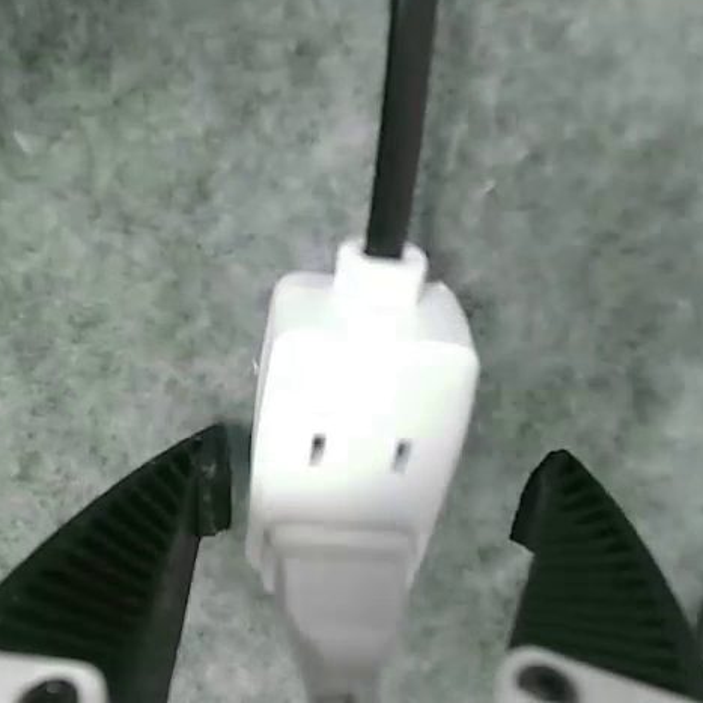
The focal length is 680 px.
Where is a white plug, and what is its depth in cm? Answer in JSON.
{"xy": [368, 365], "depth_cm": 9.3}
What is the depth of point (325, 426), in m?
0.10
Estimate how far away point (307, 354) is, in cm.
9.3
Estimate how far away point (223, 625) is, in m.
0.15
